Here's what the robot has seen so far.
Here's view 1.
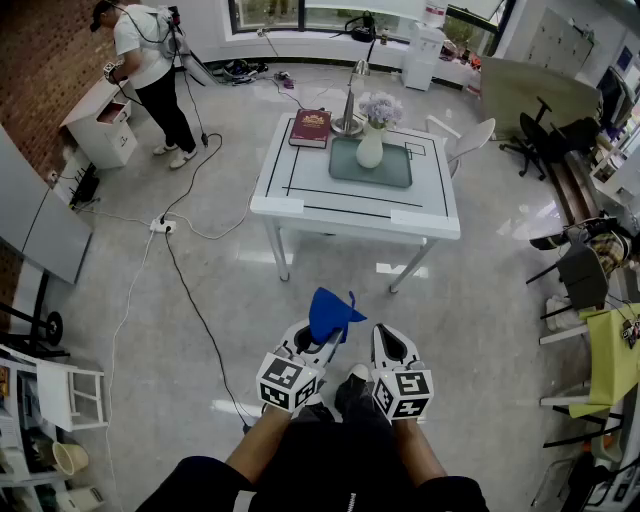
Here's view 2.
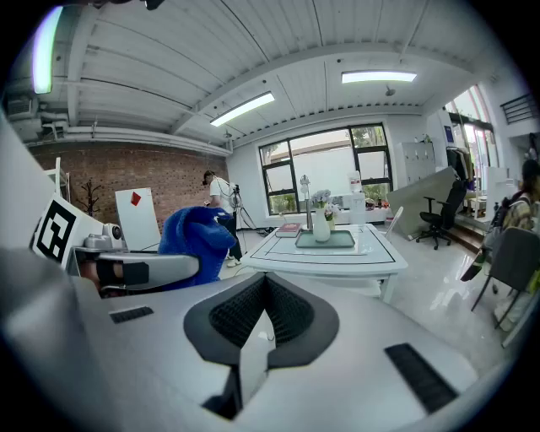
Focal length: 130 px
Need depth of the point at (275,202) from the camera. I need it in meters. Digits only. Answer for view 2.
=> 3.8
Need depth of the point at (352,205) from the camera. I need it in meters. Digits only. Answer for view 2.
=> 2.5
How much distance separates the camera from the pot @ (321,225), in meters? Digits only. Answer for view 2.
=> 0.7
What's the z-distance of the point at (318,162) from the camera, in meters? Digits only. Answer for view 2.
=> 3.1
